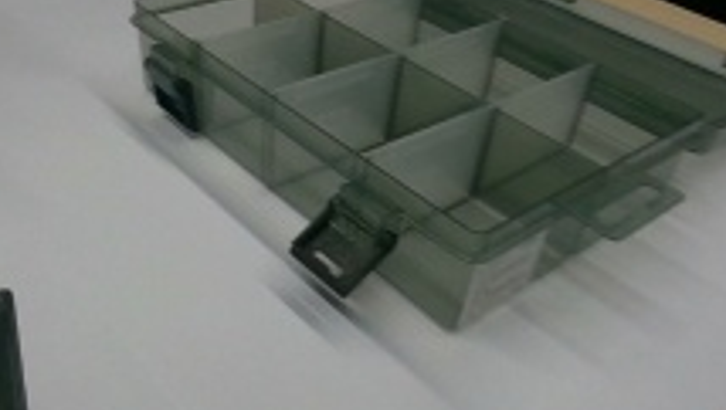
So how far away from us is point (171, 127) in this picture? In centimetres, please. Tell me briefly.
By my estimate, point (171, 127) is 31.6cm from the camera.

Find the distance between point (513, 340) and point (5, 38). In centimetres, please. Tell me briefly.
The 3D distance between point (513, 340) and point (5, 38) comes to 28.9cm.

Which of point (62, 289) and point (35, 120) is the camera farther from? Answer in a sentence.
When point (62, 289) and point (35, 120) are compared by camera distance, the farther is point (35, 120).

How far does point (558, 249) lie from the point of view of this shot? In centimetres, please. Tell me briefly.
The z-distance from the camera to point (558, 249) is 24.5cm.

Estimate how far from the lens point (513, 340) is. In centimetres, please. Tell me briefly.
Measured from the camera, point (513, 340) is 23.6cm away.

